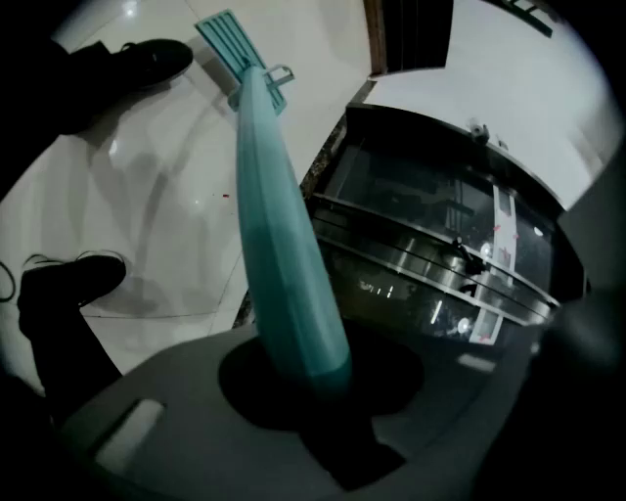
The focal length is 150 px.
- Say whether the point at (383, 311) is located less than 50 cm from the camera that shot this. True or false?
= false
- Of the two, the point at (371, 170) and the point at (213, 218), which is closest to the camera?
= point at (213, 218)
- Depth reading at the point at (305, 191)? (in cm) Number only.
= 84.4
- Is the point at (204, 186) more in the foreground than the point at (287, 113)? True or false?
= true
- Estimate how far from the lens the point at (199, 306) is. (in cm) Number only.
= 45.4
